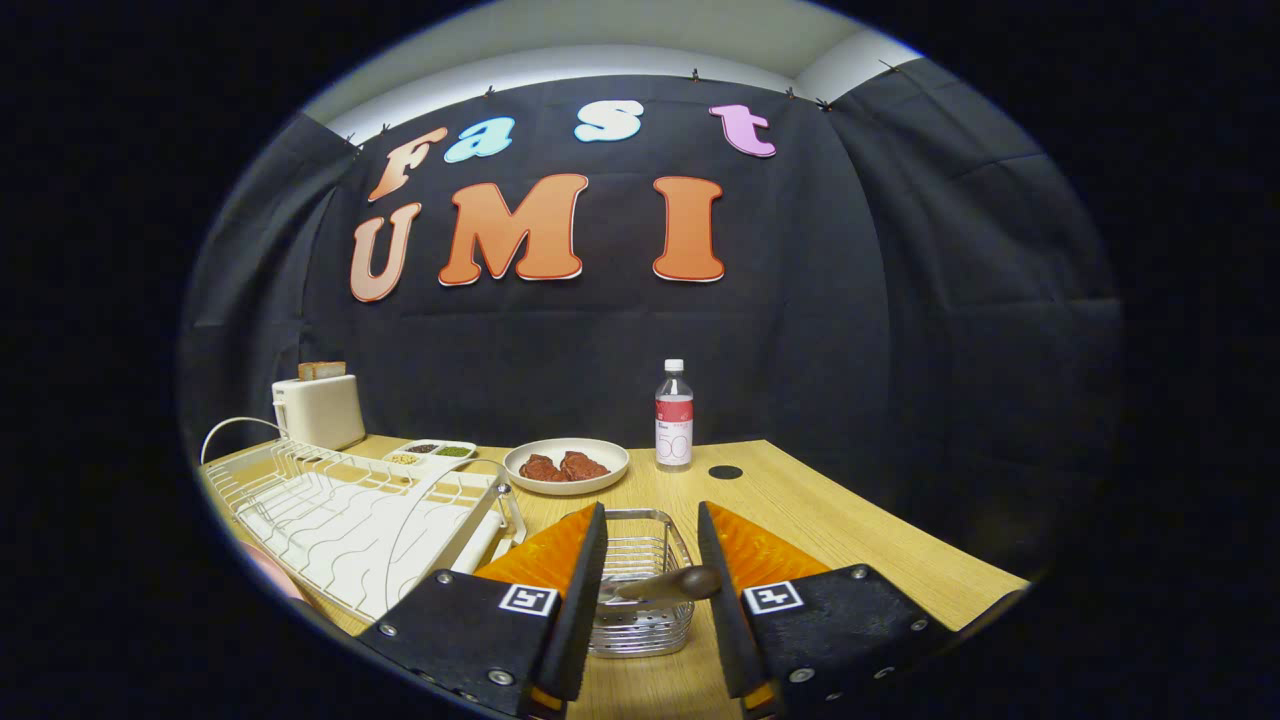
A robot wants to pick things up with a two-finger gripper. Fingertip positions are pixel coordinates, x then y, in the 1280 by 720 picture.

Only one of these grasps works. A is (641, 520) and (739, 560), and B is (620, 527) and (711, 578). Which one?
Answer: B

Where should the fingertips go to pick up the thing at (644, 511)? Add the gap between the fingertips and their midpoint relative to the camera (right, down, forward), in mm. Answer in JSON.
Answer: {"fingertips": [[642, 573], [696, 539]], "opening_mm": 56, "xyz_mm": [14, 134, 180]}

